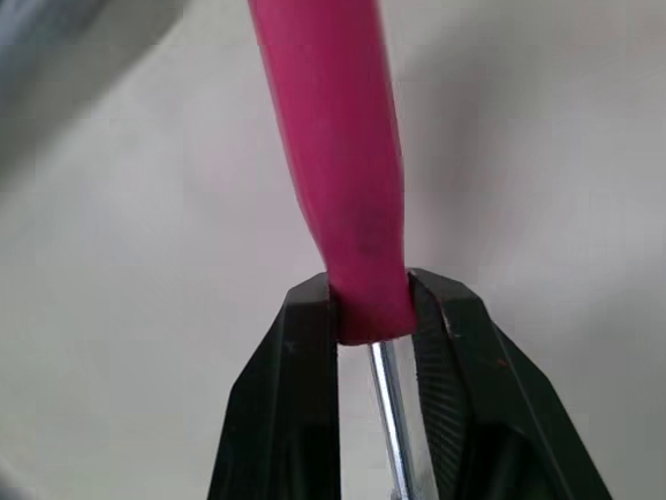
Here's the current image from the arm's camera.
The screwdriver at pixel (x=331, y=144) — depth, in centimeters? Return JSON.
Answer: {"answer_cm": 7.4}
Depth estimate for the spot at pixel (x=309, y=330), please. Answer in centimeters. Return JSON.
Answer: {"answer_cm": 7.1}
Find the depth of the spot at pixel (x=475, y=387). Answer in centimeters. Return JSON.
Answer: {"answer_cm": 6.2}
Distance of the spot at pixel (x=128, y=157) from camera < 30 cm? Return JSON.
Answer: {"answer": true}
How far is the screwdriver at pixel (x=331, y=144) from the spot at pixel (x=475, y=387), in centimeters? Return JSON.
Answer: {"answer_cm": 4.3}
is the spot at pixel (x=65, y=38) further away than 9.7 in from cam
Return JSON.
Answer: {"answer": false}
